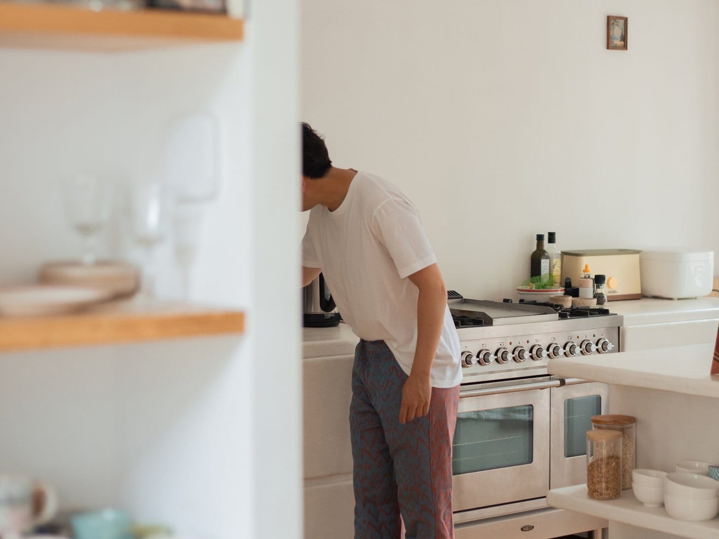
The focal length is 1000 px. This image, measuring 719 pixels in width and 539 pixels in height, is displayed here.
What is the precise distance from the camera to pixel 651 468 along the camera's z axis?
112 inches

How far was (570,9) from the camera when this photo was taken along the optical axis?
4.58 metres

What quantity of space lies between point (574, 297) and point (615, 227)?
0.85 metres

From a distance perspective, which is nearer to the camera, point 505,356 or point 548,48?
point 505,356

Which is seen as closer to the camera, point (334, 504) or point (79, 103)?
point (79, 103)

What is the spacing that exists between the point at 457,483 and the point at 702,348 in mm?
955

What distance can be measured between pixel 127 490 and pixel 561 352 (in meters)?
2.47

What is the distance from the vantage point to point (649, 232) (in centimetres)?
499

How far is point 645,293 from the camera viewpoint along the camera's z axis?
474 cm

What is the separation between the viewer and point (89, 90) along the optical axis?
1520 millimetres

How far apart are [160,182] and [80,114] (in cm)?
18

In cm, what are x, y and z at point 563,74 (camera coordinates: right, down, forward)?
(94, -90, 459)

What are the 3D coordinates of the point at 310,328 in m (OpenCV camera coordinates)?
(-0.17, 0.21, 3.50)

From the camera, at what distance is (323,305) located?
3.52m

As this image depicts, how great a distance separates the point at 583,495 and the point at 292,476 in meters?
1.59

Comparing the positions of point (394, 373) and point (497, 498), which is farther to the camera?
point (497, 498)

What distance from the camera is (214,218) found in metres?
1.36

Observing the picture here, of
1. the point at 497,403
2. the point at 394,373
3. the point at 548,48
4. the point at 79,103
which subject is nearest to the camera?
the point at 79,103

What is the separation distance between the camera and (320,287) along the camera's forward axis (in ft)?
11.6

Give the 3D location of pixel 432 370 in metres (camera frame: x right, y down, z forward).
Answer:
(0.22, 0.30, 2.98)

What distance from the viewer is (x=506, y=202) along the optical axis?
4394 millimetres

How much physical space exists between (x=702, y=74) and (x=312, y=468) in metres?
3.21

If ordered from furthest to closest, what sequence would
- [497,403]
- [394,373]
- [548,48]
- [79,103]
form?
[548,48] → [497,403] → [394,373] → [79,103]
